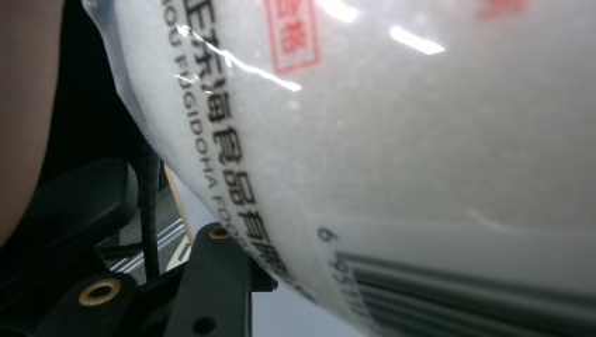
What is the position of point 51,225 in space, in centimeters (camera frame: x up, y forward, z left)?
(-3.9, 20.5, 16.6)

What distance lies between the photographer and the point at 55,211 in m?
0.215

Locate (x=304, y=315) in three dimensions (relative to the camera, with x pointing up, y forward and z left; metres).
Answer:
(-0.094, 0.194, -0.004)

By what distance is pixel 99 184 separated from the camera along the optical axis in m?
0.239

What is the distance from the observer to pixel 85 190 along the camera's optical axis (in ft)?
0.766

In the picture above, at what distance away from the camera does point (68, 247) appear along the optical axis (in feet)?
0.660

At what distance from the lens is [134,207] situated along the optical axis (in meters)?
0.235

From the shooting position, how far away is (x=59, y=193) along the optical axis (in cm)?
23.1

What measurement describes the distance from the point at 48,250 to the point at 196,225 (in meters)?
0.114

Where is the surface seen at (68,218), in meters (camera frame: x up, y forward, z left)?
(-0.035, 0.209, 0.158)

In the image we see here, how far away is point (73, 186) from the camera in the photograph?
0.238 metres

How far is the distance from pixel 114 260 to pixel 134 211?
1301 millimetres

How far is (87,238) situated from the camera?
0.209 meters

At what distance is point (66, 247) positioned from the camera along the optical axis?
20.1 centimetres
